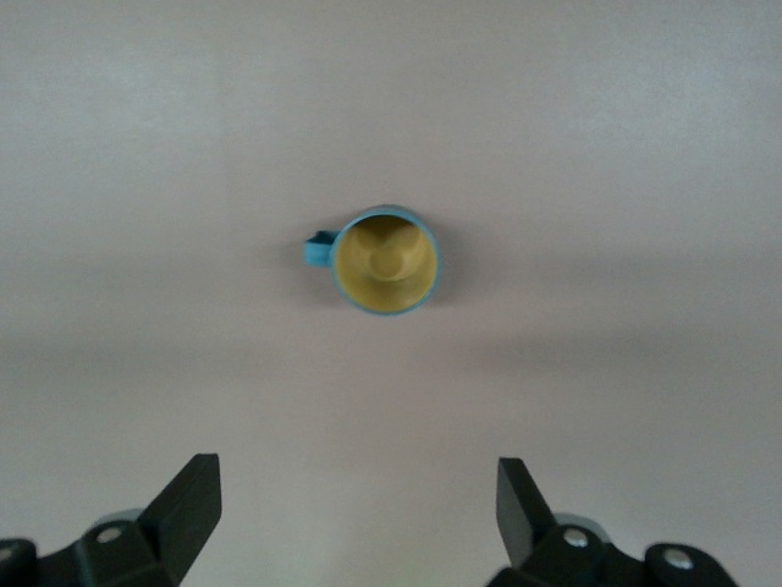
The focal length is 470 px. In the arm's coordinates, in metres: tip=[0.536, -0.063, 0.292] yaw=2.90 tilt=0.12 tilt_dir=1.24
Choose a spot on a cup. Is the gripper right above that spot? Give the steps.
Cup: at (381, 259)
Going straight down, the gripper lands at: (381, 296)
Error right in the image ≈ 0.000 m
Error up in the image ≈ 0.023 m
Image right, in the arm's axes = (cos(yaw), sin(yaw)) = (cos(2.90), sin(2.90)) = (-0.971, 0.239)
Image up, in the arm's axes = (-sin(yaw), cos(yaw)) = (-0.239, -0.971)
Move = error right * image right + error up * image up = 0.000 * (-0.971, 0.239) + 0.023 * (-0.239, -0.971) = (-0.005, -0.022) m
Goal = tip + move = (0.536, -0.063) + (-0.005, -0.022) = (0.531, -0.085) m
Distance to move = sqrt((-0.005)^2 + (-0.022)^2) = 0.023 m
Lined up (within 0.02 m)? 0.023 >= 0.02, so no
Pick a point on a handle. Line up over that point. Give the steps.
Handle: at (319, 245)
Going straight down, the gripper lands at: (381, 296)
Error right in the image ≈ -0.047 m
Error up in the image ≈ 0.048 m
Image right, in the arm's axes = (cos(yaw), sin(yaw)) = (cos(2.90), sin(2.90)) = (-0.971, 0.239)
Image up, in the arm's axes = (-sin(yaw), cos(yaw)) = (-0.239, -0.971)
Move = error right * image right + error up * image up = -0.047 * (-0.971, 0.239) + 0.048 * (-0.239, -0.971) = (0.034, -0.058) m
Goal = tip + move = (0.536, -0.063) + (0.034, -0.058) = (0.570, -0.121) m
Distance to move = sqrt(0.034^2 + (-0.058)^2) = 0.067 m
Lined up to begin with (within 0.02 m)? 0.067 >= 0.02, so no
